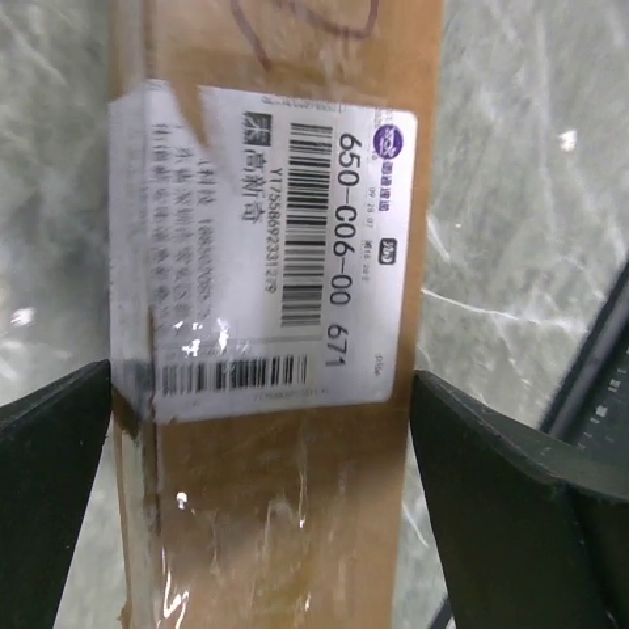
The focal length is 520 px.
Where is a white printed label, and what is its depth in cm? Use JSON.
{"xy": [275, 223], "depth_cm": 11.5}
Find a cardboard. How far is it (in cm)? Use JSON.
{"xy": [261, 518], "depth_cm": 12.7}
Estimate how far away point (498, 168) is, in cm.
22.7
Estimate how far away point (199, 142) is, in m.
0.11
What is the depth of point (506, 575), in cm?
8.4
